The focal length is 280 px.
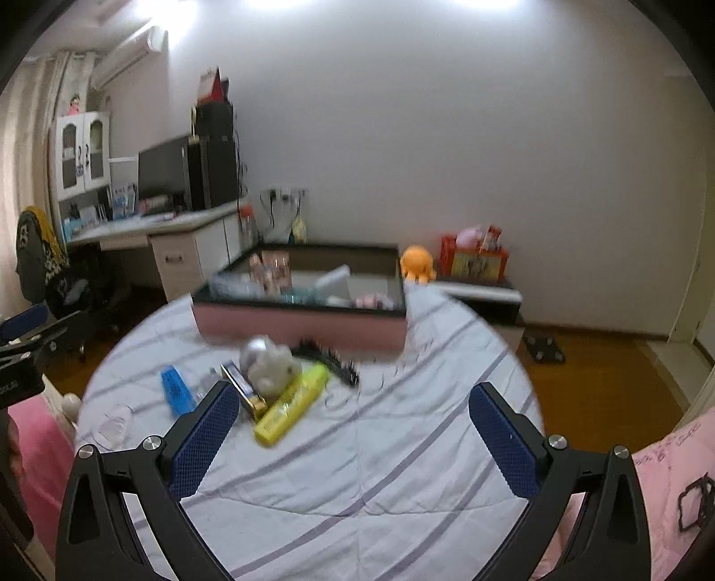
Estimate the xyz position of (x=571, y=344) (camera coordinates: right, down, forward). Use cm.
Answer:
(151.6, 26.1, 144.6)

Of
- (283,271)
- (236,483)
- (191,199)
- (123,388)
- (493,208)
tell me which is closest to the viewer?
(236,483)

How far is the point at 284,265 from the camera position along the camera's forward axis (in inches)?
16.75

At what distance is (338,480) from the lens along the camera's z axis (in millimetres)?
183

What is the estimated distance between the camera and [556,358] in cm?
131.0

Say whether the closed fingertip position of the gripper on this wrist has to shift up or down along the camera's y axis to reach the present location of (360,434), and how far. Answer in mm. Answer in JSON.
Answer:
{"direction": "down", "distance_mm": 75}

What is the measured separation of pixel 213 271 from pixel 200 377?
3.616 feet

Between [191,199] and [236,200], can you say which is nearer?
[191,199]

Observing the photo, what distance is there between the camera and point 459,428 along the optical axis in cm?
22.1

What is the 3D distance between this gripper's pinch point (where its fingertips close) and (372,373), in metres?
0.168

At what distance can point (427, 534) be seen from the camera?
13.6cm

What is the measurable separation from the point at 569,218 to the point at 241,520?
6.177 feet

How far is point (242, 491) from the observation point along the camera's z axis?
6.51 inches

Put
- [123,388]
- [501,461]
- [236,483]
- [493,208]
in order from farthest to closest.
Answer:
1. [493,208]
2. [123,388]
3. [236,483]
4. [501,461]

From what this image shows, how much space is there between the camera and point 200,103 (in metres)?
0.963

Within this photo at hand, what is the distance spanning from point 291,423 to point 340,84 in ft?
4.984

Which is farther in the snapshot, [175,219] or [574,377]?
[574,377]

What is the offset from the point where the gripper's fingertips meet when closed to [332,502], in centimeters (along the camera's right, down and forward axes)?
(-1.5, 10.7, 3.6)

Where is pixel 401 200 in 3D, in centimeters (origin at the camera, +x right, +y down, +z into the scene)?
(26.5, -55.6, 136.3)

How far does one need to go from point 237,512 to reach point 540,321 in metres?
1.960

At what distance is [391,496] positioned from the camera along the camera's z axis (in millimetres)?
168

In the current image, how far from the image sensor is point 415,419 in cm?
23.6

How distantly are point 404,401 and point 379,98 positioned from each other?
56.39 inches

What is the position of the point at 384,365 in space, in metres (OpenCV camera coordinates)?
(0.037, 0.066, 0.303)

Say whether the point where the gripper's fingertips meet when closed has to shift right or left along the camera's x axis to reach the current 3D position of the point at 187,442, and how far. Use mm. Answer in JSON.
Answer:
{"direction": "left", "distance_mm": 50}

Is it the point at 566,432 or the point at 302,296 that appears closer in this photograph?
the point at 302,296

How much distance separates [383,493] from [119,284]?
8.835 feet
